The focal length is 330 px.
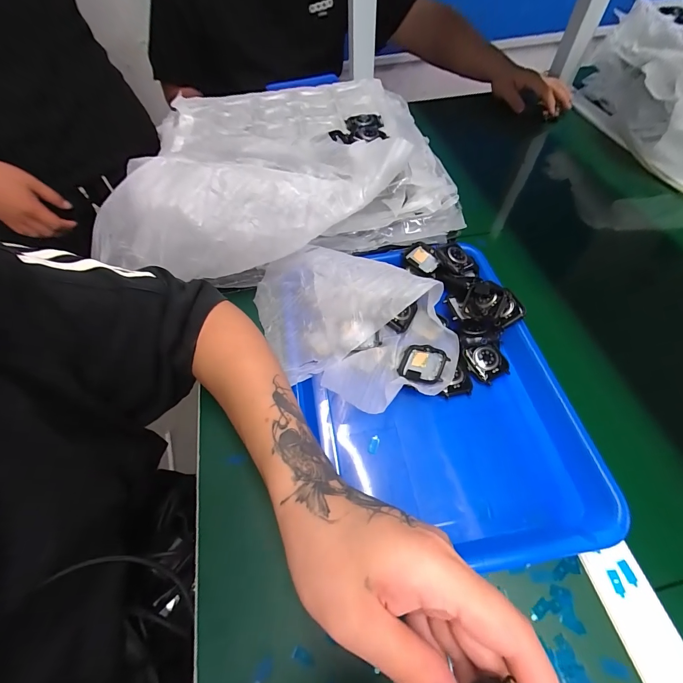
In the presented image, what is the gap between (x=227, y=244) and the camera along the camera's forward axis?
0.347 m

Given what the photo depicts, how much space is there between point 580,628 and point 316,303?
333 millimetres

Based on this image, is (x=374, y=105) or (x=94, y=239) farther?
(x=374, y=105)

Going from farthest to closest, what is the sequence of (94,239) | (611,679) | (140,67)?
(140,67), (94,239), (611,679)

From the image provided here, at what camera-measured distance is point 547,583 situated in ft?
0.838

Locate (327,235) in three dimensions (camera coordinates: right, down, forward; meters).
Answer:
(-0.016, -0.126, 0.397)

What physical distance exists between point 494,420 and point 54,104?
792 mm

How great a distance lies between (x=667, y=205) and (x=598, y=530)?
2.040ft

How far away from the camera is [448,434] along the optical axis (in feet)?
1.104

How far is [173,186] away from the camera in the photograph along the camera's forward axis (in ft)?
1.087

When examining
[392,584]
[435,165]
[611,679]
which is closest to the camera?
[392,584]

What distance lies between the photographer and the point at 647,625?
239mm

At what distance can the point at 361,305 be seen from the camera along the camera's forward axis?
331 mm

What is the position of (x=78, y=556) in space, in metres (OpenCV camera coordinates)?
(-0.202, 0.164, 0.256)

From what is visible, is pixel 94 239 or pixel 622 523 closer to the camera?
pixel 622 523

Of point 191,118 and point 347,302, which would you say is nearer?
point 347,302

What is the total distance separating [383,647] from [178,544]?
0.943ft

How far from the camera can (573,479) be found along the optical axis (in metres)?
0.285

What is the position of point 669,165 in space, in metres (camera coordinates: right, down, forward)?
(0.519, -0.279, 0.529)

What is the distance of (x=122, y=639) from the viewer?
271 mm

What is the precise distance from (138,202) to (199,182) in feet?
0.203

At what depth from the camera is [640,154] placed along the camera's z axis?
22.24 inches

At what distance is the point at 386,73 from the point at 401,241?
3.935 feet
